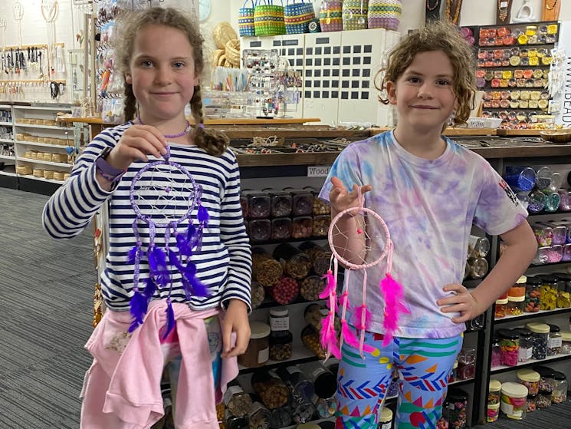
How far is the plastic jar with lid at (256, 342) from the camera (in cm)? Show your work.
Edge pixels: (263, 322), (249, 368)
Real size ≈ 19.2 cm
Size in pixels = √((263 − 249)² + (368 − 322)²) = 48 px
Focal length ≈ 580 px
Depth = focal length × real size / size in pixels = 580 × 19.2 / 48 = 232.0 cm
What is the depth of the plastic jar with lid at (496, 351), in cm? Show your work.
Edge pixels: (495, 338), (495, 367)
Real size ≈ 14.7 cm
Size in pixels = 367 − 338 = 29 px
Depth = focal length × real size / size in pixels = 580 × 14.7 / 29 = 294.0 cm
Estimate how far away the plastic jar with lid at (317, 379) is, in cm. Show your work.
Edge pixels: (298, 366), (337, 366)
Real size ≈ 16.5 cm
Size in pixels = 337 − 298 = 39 px
Depth = focal length × real size / size in pixels = 580 × 16.5 / 39 = 245.4 cm
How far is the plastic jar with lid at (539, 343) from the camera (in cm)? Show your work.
Edge pixels: (536, 322), (543, 359)
Real size ≈ 19.7 cm
Size in pixels = √((543 − 536)² + (359 − 322)²) = 38 px
Depth = focal length × real size / size in pixels = 580 × 19.7 / 38 = 300.7 cm
